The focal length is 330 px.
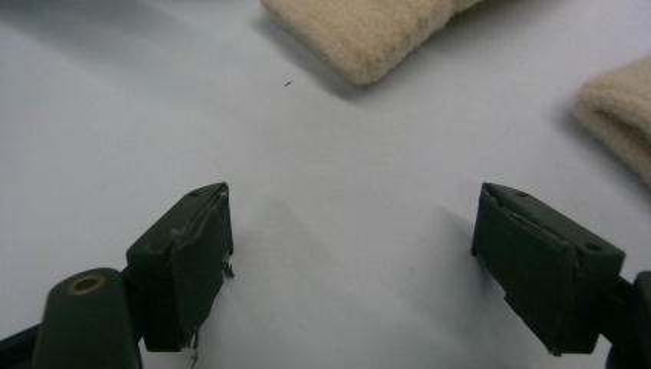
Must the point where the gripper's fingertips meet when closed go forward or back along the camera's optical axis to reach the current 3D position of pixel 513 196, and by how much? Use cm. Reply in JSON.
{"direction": "back", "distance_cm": 3.1}

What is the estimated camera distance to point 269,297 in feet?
0.321

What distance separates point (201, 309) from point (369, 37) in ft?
0.347

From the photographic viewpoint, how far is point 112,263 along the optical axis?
103 millimetres

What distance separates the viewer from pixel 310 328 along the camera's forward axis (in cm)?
9.4

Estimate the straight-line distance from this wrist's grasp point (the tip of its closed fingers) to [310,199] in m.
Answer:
0.014

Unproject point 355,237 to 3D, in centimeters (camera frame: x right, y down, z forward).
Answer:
(1.0, 1.7, 10.7)

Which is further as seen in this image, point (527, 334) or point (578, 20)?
point (578, 20)

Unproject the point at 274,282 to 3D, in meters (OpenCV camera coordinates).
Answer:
(-0.015, 0.029, 0.100)

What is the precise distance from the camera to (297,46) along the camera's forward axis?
151 millimetres

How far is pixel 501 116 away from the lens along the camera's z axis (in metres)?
0.132

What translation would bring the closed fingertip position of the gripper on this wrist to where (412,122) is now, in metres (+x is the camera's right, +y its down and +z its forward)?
(0.025, -0.031, 0.018)

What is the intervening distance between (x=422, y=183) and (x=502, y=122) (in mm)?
45

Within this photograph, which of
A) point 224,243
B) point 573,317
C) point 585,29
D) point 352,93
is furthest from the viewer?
point 585,29

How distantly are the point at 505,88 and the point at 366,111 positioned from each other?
0.061 meters

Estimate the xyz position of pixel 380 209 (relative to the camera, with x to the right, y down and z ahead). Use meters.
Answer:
(0.018, 0.009, 0.112)

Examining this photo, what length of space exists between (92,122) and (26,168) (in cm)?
2.7

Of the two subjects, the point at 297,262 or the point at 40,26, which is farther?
the point at 40,26

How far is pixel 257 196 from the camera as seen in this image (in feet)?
0.375

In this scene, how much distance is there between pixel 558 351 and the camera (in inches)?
2.47

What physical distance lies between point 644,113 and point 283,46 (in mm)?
136

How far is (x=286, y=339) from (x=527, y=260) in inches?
2.52

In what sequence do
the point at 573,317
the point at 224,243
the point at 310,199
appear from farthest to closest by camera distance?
the point at 310,199 > the point at 224,243 > the point at 573,317

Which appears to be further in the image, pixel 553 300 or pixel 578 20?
pixel 578 20

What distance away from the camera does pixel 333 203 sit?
0.113 metres

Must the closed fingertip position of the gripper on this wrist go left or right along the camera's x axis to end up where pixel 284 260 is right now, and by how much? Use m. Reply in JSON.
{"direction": "left", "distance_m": 0.021}

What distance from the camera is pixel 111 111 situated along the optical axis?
0.437 feet
